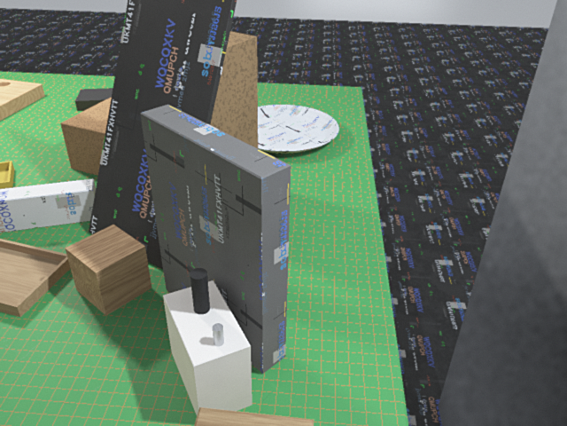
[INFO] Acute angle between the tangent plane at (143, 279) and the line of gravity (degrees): 0
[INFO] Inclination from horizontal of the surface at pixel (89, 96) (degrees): 2
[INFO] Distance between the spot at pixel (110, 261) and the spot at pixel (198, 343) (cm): 12.5
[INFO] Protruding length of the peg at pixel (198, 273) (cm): 3.0
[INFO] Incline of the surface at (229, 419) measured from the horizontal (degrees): 0
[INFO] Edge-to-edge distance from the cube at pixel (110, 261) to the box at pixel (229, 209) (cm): 1.3
